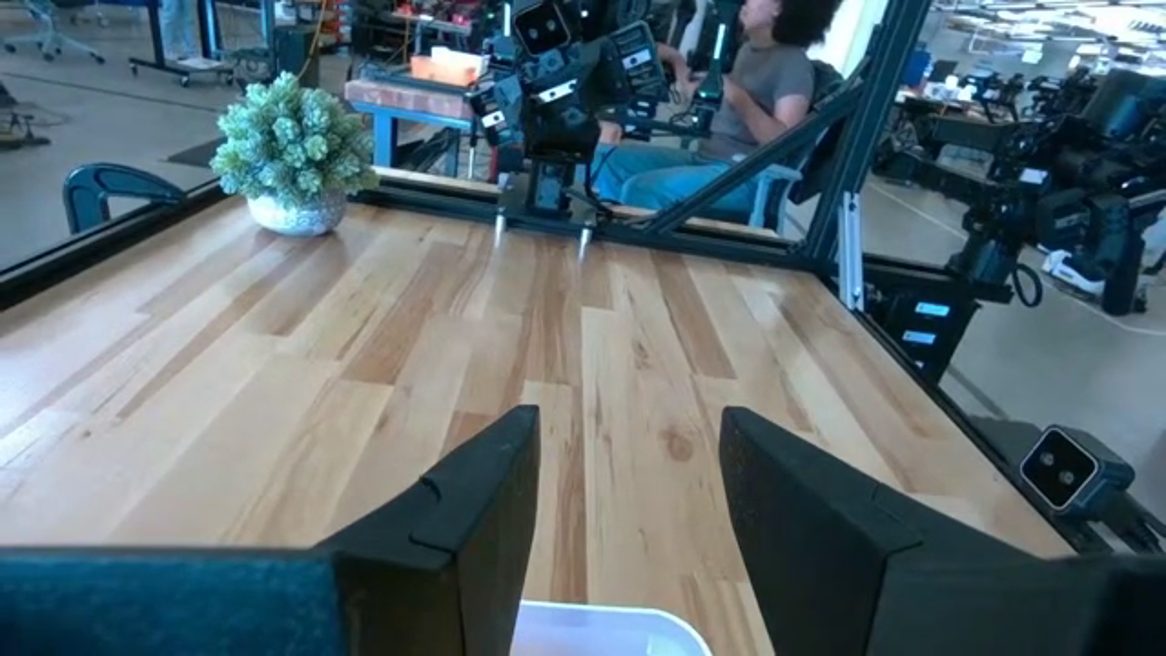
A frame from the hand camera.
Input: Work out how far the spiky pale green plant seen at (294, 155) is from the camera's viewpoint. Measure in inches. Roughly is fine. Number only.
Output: 21
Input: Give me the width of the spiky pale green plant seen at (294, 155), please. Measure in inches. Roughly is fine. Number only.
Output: 6
